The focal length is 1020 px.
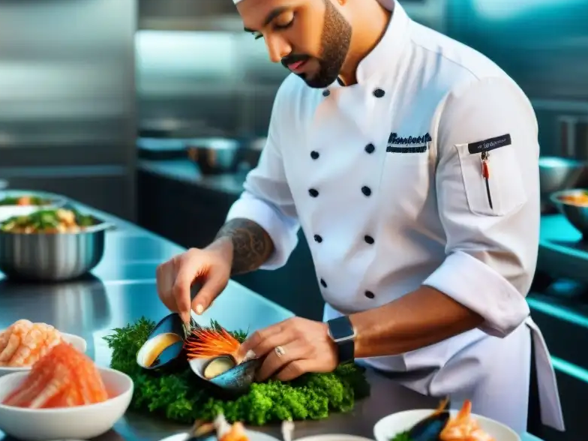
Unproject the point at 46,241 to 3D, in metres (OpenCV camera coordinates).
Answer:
(-0.62, 0.05, 2.53)

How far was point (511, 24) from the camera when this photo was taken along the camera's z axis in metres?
4.37

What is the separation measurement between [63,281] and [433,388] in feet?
3.54

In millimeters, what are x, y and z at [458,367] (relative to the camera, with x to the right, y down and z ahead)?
(328, 294, 2051)

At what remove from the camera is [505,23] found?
4412mm

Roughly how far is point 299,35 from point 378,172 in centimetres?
33

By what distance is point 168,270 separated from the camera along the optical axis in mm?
2023

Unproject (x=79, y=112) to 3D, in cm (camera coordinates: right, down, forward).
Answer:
(-121, -61, 573)

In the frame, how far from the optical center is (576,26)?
401cm

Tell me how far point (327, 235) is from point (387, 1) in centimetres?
50

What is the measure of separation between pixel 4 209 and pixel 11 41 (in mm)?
2638

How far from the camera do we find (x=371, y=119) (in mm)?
2056

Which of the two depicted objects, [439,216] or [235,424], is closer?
[235,424]

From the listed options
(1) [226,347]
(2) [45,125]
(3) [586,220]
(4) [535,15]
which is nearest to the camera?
(1) [226,347]

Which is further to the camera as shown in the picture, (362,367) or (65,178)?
(65,178)

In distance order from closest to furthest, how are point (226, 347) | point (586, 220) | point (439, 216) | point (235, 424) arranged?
point (235, 424), point (226, 347), point (439, 216), point (586, 220)

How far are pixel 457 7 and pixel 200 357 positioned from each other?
137 inches

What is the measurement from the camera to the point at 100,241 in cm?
263

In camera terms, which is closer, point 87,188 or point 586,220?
point 586,220

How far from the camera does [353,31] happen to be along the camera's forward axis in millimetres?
2025

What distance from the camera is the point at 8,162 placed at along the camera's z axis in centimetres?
561

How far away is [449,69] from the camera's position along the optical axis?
1.99 metres

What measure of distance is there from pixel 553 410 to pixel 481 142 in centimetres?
66
